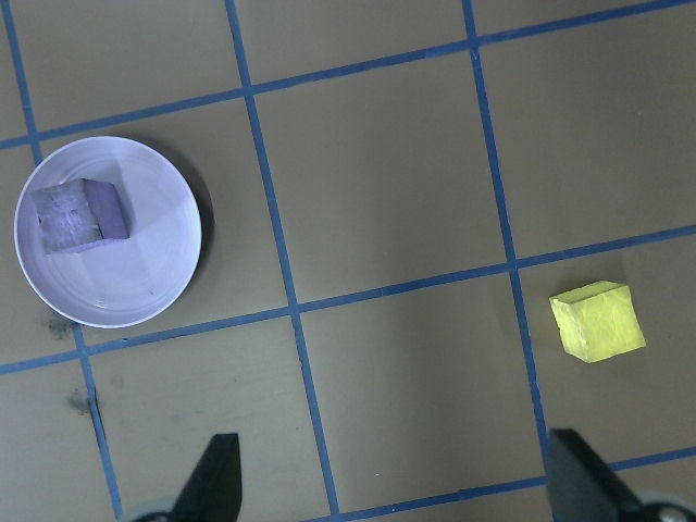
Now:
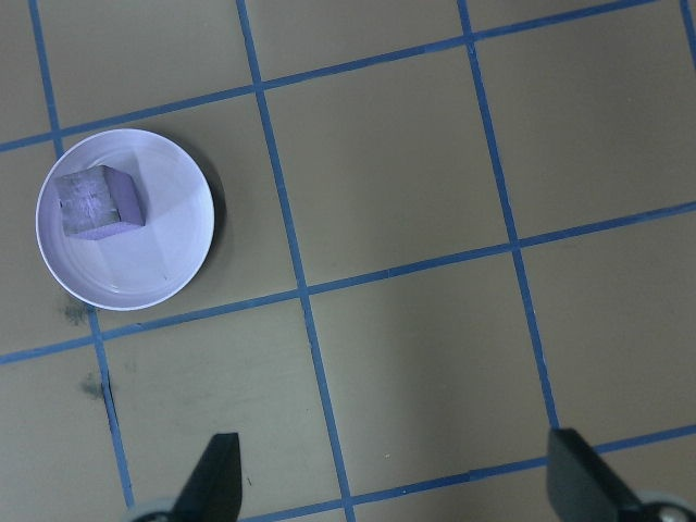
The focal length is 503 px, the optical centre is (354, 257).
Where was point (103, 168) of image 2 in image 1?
[83, 181]
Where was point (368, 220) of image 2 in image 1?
[362, 236]
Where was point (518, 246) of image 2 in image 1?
[516, 266]
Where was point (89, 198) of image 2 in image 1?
[69, 214]
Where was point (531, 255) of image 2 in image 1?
[529, 276]
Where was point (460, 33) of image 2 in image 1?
[464, 36]
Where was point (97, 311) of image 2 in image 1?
[81, 326]
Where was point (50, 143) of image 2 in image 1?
[27, 147]
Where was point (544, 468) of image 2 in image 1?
[536, 487]
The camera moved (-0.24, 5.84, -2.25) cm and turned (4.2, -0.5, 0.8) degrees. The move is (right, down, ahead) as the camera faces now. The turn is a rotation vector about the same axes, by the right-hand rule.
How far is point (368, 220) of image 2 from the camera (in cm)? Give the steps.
In image 1: (362, 236)
Lens distortion: small
Corrected for the turn = (362, 236) rotated by (-4.2, 0.5, -0.8) degrees = (366, 273)
Parallax in y = 273 - 220 = 53 px
Pixels from centre = 273 - 257 = 16 px
Depth = (focal length * move down - pixels from centre * move ahead) / parallax = (503 * 5.84 - 16 * (-2.25)) / 53 = (2937.52 - (-36)) / 53 = 2973.52 / 53 = 56.1 cm
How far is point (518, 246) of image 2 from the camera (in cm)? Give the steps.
In image 1: (516, 266)
Lens distortion: small
Corrected for the turn = (516, 266) rotated by (-4.2, 0.5, -0.8) degrees = (522, 301)
Parallax in y = 301 - 246 = 55 px
Pixels from centre = 301 - 257 = 44 px
Depth = (focal length * move down - pixels from centre * move ahead) / parallax = (503 * 5.84 - 44 * (-2.25)) / 55 = (2937.52 - (-99)) / 55 = 3036.52 / 55 = 55.2 cm
